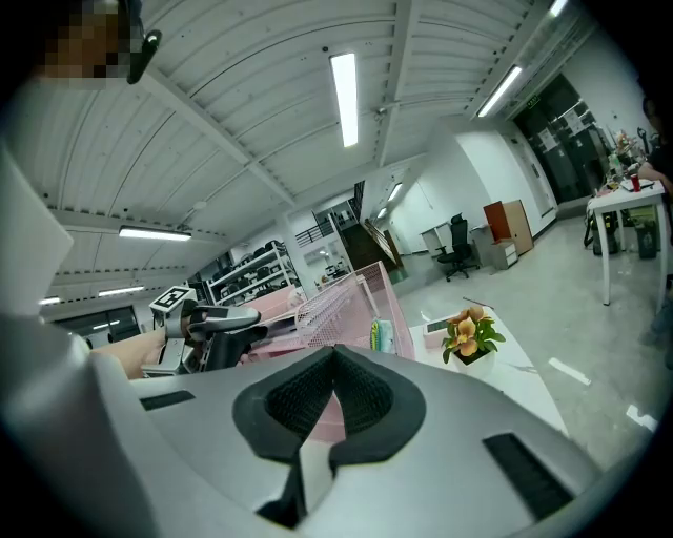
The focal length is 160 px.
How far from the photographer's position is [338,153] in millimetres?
2420

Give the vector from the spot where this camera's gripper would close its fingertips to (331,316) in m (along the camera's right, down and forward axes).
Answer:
(0.000, 0.042, 0.185)

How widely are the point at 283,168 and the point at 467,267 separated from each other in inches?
145.21

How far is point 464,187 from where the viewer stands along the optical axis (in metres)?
2.337

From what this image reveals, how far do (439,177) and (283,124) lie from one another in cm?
320.9

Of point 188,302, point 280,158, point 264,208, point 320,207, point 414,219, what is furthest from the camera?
point 320,207

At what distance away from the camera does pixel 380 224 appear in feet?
17.608

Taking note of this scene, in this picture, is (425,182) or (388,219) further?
(388,219)

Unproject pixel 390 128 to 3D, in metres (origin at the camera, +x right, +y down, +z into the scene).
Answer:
(0.836, -2.088, 1.878)

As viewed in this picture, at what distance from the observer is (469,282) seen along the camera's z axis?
2122 mm

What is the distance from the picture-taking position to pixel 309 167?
2.516 meters

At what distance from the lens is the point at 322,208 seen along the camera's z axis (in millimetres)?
5126

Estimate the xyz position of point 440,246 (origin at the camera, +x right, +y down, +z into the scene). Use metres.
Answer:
(2.642, -0.513, 3.569)

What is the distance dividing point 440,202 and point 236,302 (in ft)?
17.094

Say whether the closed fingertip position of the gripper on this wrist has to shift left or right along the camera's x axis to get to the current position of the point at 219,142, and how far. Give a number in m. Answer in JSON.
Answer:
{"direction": "left", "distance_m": 1.147}

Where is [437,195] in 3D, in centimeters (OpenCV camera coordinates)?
(240.0, -165.7, 315.7)

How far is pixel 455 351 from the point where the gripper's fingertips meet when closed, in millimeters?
302

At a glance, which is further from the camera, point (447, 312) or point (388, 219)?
point (388, 219)

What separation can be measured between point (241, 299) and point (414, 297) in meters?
3.537

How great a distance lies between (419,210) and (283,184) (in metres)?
3.679

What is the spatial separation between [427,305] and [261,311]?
2.428 metres

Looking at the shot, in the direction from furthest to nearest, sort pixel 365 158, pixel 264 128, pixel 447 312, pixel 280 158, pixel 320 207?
pixel 320 207
pixel 365 158
pixel 280 158
pixel 447 312
pixel 264 128

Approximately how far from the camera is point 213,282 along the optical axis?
306.4 centimetres

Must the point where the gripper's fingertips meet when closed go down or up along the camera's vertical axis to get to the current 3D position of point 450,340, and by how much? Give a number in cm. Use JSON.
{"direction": "down", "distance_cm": 8.7}

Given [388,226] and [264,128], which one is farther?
[388,226]

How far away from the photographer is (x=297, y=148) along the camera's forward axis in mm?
1970

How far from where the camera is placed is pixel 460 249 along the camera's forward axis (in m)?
2.468
